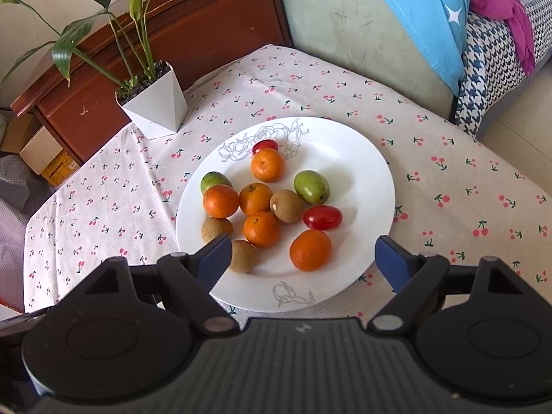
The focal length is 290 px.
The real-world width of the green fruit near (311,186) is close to 34 millimetres.
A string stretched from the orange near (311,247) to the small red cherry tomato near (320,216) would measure 33 millimetres.
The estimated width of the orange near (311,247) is 33 millimetres.
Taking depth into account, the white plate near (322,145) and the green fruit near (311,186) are 69 millimetres apart.
